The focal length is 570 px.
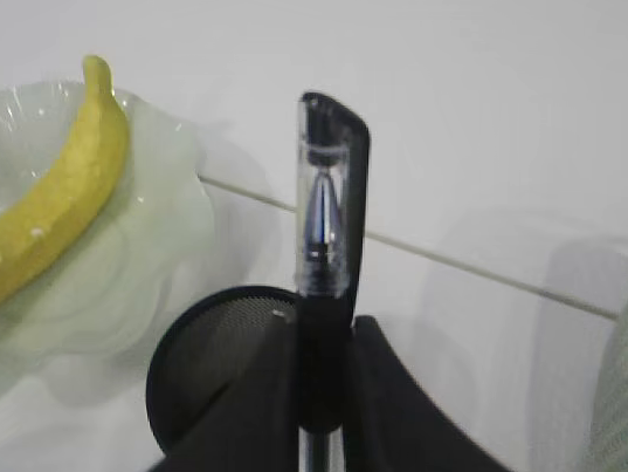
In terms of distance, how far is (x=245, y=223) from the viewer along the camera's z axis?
0.402 metres

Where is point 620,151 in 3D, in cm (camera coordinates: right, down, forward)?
(23.3, -6.4, 43.4)

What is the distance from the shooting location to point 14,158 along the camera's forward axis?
0.405 metres

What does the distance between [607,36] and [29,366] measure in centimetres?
52.4

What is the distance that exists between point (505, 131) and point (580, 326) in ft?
0.546

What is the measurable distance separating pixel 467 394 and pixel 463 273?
8.0 cm

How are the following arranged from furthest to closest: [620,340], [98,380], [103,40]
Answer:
[103,40]
[98,380]
[620,340]

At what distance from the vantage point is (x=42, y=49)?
19.81 inches

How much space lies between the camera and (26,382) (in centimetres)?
33.8

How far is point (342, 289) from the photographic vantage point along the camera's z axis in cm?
10.9

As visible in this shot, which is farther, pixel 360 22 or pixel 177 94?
pixel 360 22

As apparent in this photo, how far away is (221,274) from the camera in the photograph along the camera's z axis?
37.9 cm

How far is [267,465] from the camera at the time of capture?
0.070 m

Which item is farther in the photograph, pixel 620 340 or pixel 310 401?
pixel 620 340

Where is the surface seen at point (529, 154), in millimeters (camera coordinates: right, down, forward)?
(164, -63, 434)

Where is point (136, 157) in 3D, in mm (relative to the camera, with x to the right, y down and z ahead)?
(-122, -54, 396)

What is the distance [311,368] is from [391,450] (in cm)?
4.1

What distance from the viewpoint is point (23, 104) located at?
398 millimetres

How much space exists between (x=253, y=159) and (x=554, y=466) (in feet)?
0.914

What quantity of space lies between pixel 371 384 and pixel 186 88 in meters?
0.430

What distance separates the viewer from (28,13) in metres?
0.532

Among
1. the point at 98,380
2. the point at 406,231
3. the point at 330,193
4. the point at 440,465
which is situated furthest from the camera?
the point at 406,231
